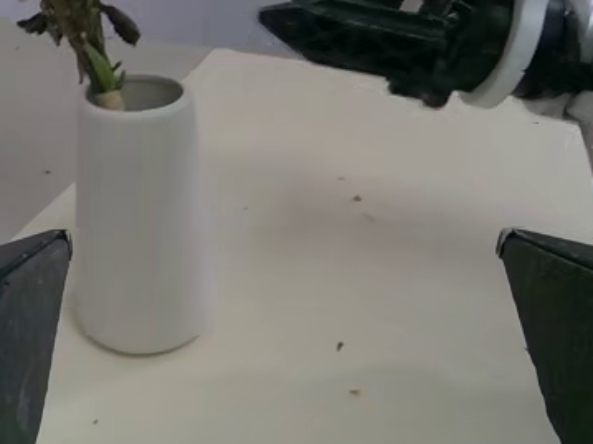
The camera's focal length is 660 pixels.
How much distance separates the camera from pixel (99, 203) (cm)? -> 30.3 cm
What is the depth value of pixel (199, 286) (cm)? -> 34.1 cm
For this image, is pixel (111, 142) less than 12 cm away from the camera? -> no
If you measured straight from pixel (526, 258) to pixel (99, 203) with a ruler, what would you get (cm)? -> 24.1 cm
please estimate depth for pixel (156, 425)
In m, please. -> 0.311 m
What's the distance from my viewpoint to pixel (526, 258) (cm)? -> 9.9 cm
